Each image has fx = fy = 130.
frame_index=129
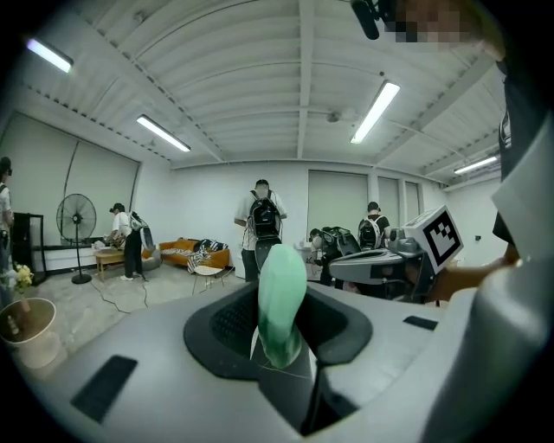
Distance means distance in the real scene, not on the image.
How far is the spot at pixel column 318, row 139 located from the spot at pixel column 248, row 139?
They're about 1.46 m apart.
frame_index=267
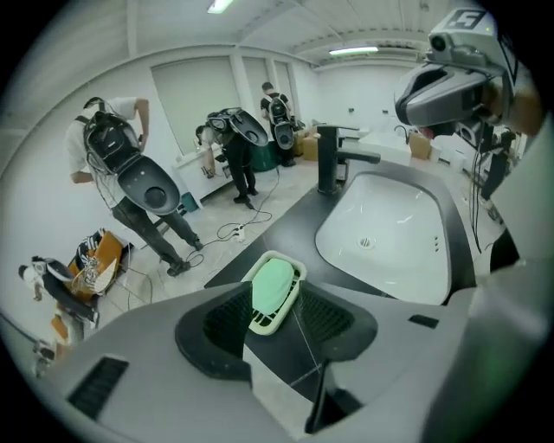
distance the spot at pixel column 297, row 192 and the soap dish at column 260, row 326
Best guess: 1.82 m.
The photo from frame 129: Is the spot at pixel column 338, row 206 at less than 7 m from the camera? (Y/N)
Y
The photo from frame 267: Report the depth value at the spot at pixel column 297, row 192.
Approximately 1.86 m.
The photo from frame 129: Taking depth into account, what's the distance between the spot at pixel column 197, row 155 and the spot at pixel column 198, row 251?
approx 2.58 m
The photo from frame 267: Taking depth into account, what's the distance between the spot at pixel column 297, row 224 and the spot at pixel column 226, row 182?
Approximately 2.23 m.
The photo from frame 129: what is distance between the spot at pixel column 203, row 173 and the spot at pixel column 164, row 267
About 2.69 m apart.
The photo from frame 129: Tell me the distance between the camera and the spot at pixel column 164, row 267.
Somewhere near 2.49 m.
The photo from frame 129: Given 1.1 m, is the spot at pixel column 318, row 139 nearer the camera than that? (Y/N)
N
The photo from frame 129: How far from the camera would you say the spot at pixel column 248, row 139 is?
Roughly 2.47 m.
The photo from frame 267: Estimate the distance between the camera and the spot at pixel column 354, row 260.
Looks like 0.35 m.
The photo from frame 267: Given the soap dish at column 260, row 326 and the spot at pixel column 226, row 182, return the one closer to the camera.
Closer: the soap dish at column 260, row 326
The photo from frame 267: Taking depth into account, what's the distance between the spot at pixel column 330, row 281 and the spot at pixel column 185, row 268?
roughly 1.43 m
